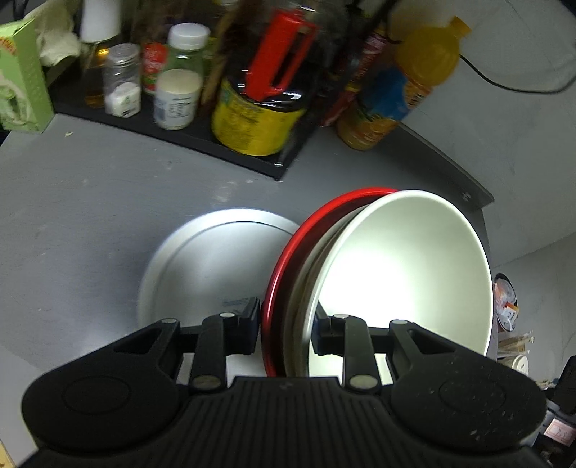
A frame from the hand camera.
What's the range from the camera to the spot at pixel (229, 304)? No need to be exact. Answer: Around 25 cm.
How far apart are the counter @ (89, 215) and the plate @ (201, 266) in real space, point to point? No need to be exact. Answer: Just about 14 cm.
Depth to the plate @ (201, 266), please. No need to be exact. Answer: About 24 cm from the camera.
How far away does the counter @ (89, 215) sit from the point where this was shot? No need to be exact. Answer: About 22 cm from the camera.
